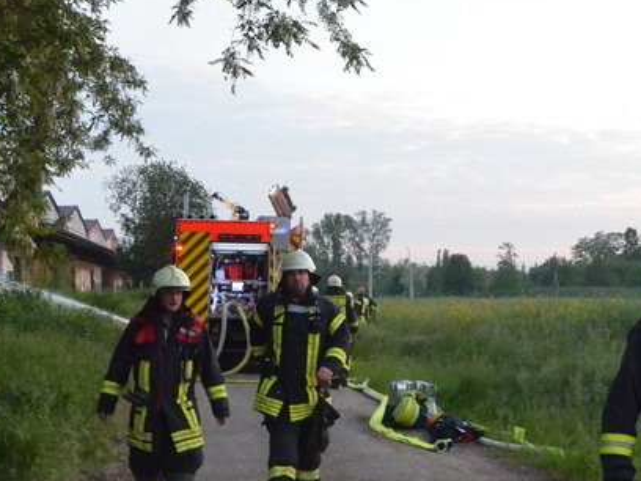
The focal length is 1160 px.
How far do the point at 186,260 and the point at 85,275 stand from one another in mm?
31333

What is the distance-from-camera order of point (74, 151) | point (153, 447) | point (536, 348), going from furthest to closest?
point (536, 348), point (74, 151), point (153, 447)

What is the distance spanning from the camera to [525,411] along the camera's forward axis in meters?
13.1

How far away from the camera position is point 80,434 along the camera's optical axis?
388 inches

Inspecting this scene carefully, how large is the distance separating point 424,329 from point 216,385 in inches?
822

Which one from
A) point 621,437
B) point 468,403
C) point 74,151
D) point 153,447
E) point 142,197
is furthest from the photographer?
point 142,197

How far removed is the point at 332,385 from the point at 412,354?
15796mm

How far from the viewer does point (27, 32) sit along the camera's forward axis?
24.8ft

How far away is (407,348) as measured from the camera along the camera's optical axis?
24766 millimetres

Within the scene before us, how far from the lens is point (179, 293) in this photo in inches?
289

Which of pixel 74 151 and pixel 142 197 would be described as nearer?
pixel 74 151

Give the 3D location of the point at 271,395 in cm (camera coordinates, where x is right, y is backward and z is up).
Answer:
(-34, -792, -106)

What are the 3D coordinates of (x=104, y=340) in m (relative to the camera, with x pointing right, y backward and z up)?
(-3.63, -19.62, -1.69)

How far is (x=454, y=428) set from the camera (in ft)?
39.2

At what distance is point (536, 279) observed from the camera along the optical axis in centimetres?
6864

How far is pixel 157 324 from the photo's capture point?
723 centimetres

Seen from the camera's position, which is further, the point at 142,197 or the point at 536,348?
the point at 142,197

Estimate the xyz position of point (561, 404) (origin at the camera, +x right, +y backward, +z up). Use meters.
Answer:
(2.79, -13.27, -1.90)

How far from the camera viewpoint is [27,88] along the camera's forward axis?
7.19 metres

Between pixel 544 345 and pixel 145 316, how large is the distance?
11.7m

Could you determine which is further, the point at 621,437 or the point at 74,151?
the point at 74,151

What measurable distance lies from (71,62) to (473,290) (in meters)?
66.2

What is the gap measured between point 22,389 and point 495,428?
17.8 ft
